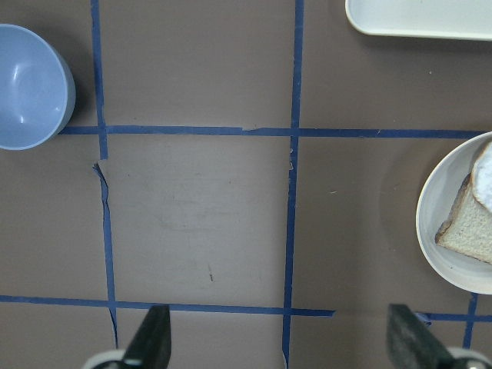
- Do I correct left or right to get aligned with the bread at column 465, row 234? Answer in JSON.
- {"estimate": "right"}
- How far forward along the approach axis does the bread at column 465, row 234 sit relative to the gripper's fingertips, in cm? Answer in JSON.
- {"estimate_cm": 26.9}
